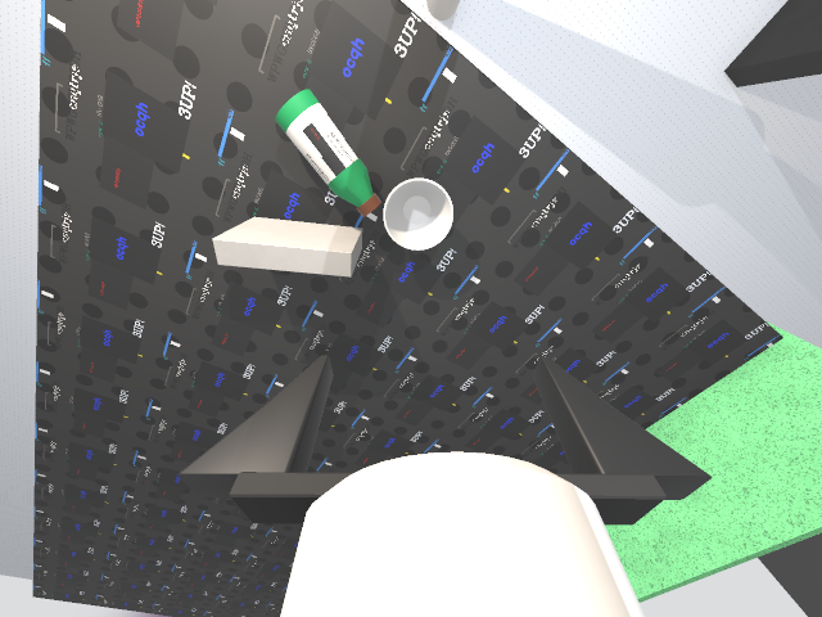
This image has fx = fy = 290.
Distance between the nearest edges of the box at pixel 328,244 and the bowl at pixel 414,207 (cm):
3.6 cm
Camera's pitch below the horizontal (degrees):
60 degrees
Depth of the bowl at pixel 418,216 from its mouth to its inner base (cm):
3.6 cm
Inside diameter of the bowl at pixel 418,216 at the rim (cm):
8.2 cm
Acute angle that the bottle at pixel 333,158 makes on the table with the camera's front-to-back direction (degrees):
33 degrees
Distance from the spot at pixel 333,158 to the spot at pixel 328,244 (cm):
9.3 cm
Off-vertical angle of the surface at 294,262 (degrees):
90 degrees
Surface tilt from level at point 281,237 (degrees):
90 degrees
